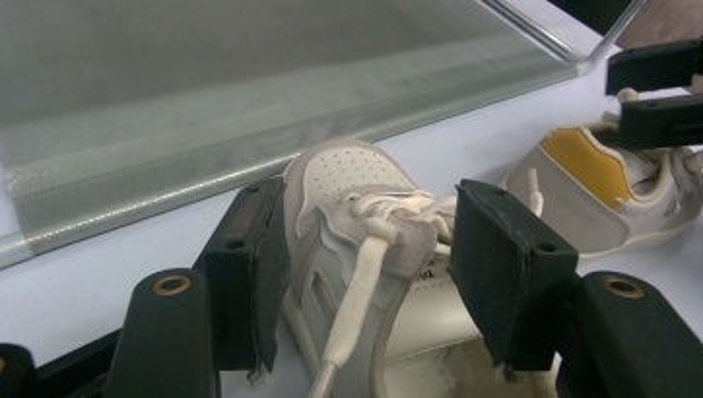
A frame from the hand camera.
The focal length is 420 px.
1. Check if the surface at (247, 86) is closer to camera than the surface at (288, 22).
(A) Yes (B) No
A
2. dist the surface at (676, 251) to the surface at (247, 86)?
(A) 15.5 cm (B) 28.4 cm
B
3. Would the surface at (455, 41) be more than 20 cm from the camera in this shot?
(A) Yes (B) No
A
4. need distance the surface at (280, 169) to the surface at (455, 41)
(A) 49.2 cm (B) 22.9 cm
B
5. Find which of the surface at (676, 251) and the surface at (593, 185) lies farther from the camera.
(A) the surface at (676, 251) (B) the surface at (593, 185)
A
